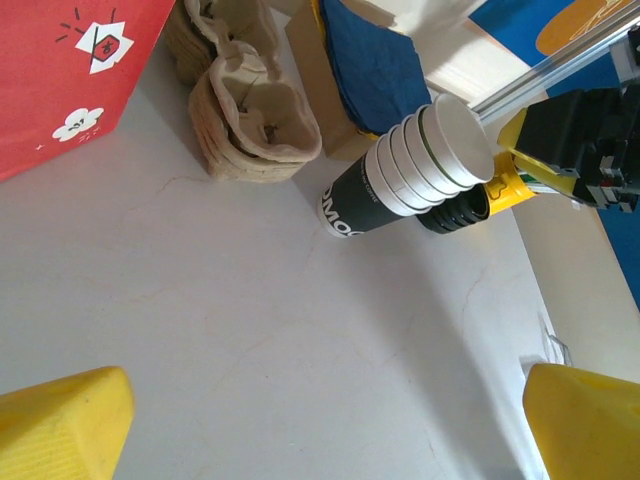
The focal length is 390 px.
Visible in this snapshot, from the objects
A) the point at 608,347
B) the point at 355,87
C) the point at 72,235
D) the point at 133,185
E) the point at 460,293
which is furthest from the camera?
the point at 608,347

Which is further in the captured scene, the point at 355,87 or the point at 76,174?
the point at 355,87

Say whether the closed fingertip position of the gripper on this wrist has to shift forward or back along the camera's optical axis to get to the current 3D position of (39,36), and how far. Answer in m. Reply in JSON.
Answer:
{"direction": "forward", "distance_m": 0.079}

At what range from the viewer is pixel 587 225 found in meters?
0.76

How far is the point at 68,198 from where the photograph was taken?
0.29 metres

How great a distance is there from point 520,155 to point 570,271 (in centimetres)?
58.3

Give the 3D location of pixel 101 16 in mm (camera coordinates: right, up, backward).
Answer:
(-107, 109, -191)

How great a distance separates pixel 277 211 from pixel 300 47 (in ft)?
0.81

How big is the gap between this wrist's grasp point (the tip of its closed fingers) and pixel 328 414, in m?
0.30

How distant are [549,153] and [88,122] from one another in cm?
33.1

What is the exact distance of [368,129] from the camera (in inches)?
17.62

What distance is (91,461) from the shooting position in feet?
0.26

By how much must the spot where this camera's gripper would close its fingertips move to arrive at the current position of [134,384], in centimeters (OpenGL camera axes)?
(-13.4, -6.8, -18.4)

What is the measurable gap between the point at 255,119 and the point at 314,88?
14.4 centimetres

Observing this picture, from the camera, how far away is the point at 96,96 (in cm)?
24.8

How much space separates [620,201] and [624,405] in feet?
1.00

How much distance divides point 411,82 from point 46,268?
51.4 cm

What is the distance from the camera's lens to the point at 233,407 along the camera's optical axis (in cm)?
31.5

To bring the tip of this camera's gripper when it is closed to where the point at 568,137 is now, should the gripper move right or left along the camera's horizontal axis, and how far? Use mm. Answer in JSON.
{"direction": "right", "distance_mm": 180}

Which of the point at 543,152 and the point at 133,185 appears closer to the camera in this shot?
the point at 543,152

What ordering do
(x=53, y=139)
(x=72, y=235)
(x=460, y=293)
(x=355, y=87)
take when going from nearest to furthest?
(x=53, y=139) < (x=72, y=235) < (x=355, y=87) < (x=460, y=293)

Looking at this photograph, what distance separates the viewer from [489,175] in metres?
0.35

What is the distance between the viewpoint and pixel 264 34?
0.39 metres

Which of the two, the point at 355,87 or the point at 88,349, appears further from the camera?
the point at 355,87

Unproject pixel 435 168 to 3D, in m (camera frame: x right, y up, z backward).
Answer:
(0.098, 0.060, -0.335)

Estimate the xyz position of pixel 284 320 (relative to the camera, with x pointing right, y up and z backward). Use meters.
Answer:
(-0.034, -0.077, -0.374)

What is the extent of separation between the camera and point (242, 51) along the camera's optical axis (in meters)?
0.34
